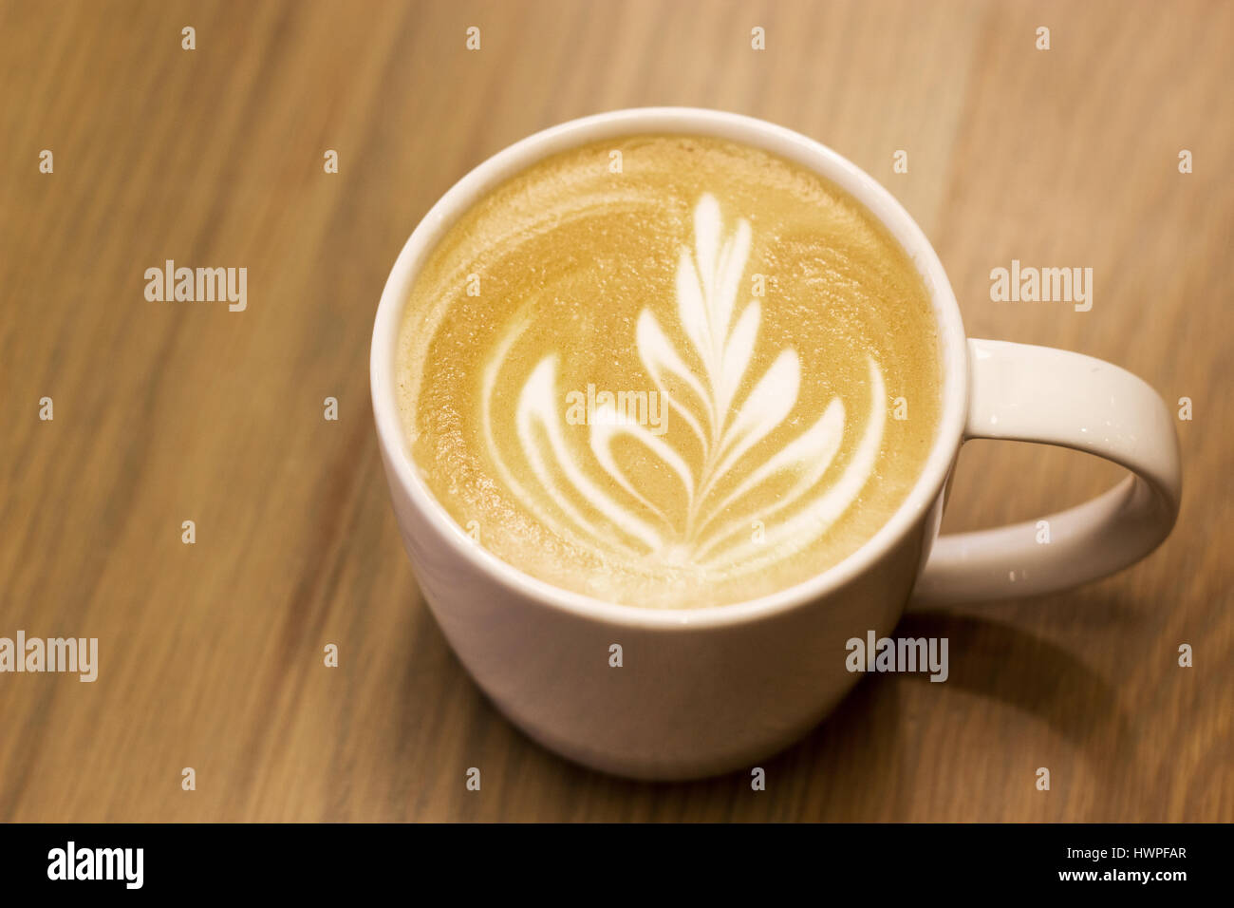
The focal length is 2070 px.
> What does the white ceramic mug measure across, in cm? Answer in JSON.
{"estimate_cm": 9.4}
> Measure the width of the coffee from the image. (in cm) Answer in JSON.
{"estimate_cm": 8.3}
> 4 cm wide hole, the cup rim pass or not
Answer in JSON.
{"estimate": false}
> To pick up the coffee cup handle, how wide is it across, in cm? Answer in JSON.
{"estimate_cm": 3.4}
